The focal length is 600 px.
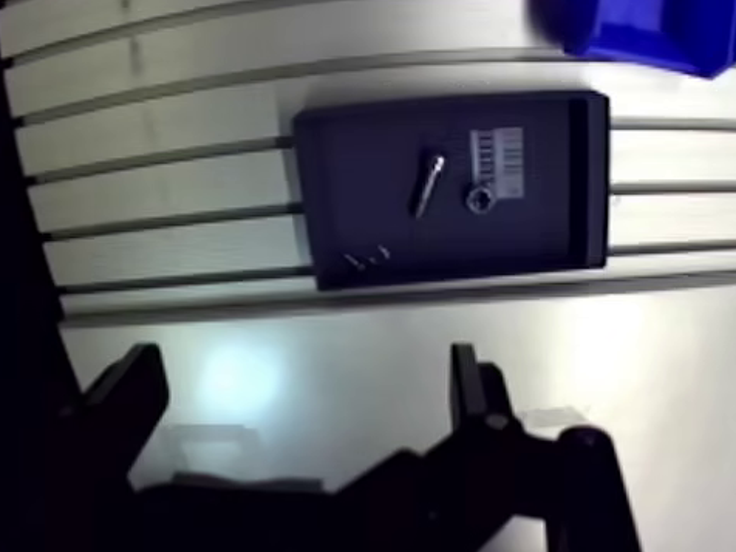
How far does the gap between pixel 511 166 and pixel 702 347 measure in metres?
0.24

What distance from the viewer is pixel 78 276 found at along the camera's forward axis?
0.46 m

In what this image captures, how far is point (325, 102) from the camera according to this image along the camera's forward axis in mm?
396

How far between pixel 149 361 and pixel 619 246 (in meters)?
0.38

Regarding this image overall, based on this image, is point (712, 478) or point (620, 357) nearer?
point (620, 357)

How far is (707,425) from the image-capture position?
48.1 cm

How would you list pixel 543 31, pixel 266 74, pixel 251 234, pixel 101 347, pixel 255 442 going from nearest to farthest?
1. pixel 543 31
2. pixel 266 74
3. pixel 251 234
4. pixel 101 347
5. pixel 255 442

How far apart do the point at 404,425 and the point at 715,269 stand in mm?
295

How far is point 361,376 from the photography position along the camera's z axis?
474 millimetres

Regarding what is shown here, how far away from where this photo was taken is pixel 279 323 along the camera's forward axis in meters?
0.46

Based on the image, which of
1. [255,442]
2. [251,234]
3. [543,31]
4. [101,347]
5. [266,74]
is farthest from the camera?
[255,442]

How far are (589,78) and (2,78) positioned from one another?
1.481 ft

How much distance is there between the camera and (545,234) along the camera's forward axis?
42.0 cm

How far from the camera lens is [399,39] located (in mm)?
375

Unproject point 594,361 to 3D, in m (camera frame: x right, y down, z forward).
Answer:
(0.185, 0.069, 0.457)

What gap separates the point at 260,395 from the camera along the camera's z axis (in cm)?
48.7

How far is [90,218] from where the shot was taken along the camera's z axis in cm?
44.0

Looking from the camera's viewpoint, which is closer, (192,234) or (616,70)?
(616,70)

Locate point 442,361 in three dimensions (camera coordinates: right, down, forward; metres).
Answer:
(0.059, 0.067, 0.465)

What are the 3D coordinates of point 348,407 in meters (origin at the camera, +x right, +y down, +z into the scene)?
(-0.017, 0.109, 0.487)

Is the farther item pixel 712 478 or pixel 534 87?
pixel 712 478

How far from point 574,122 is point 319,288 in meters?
0.21

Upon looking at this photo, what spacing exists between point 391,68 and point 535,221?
150 millimetres
